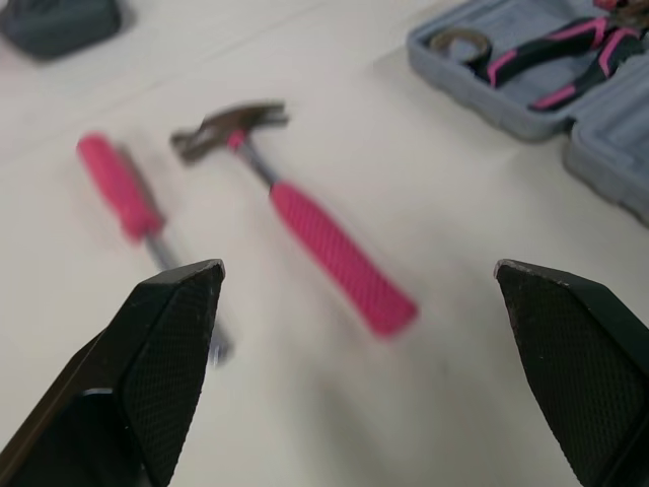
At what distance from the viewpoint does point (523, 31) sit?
0.275 metres

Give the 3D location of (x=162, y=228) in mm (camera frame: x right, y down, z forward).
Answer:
(-90, -8, 225)

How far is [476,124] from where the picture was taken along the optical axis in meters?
0.243

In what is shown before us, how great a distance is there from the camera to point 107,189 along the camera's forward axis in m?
0.228

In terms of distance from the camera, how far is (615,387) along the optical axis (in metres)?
0.060

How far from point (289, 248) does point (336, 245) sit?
0.028 meters

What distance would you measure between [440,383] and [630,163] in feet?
0.486

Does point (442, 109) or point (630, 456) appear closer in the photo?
point (630, 456)

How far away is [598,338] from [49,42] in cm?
42.3

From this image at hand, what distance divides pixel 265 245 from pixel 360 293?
0.199 feet

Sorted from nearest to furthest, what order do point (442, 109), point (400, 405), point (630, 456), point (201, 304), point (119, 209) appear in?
1. point (630, 456)
2. point (201, 304)
3. point (400, 405)
4. point (119, 209)
5. point (442, 109)

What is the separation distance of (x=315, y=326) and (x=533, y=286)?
0.113 metres

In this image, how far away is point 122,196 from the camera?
0.223 metres

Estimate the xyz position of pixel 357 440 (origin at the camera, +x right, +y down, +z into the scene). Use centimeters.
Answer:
(1.3, 7.6, 15.3)

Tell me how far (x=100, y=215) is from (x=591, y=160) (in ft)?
0.890

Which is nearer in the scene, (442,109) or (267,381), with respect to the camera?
(267,381)

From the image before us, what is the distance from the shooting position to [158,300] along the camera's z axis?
6.9 centimetres

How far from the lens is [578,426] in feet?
0.225

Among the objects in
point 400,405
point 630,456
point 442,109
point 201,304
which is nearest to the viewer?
point 630,456

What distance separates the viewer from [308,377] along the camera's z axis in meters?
0.170

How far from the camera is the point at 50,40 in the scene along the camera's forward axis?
1.086ft

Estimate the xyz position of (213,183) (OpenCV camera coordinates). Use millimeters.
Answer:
(-66, -35, 241)
